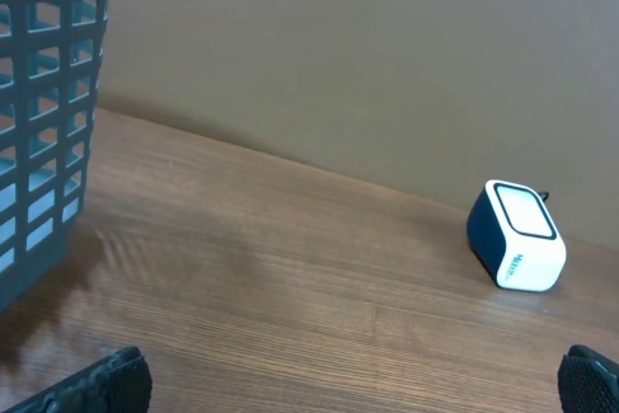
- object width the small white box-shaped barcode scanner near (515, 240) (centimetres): 9.8
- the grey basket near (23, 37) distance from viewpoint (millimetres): 188
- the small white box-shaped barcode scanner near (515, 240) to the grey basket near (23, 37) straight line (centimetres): 44.4
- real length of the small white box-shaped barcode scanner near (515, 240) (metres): 0.143
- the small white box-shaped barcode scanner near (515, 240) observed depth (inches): 18.3
